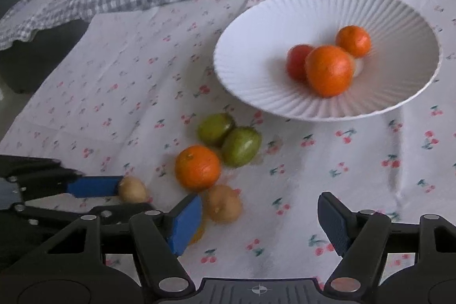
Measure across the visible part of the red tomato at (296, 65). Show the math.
Actual span ≈ 3.3 cm
Endpoints: (293, 79), (302, 44)
Apparent span = sqrt((302 - 293)^2 + (79 - 44)^2) = 36 px
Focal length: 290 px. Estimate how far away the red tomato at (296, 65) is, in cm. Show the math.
Distance = focal length * actual span / apparent span = 290 * 3.3 / 36 = 26.6 cm
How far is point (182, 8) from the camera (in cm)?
45.7
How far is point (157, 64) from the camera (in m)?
0.372
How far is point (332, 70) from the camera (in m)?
0.218
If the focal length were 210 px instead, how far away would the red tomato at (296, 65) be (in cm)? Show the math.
Distance = focal length * actual span / apparent span = 210 * 3.3 / 36 = 19.2 cm
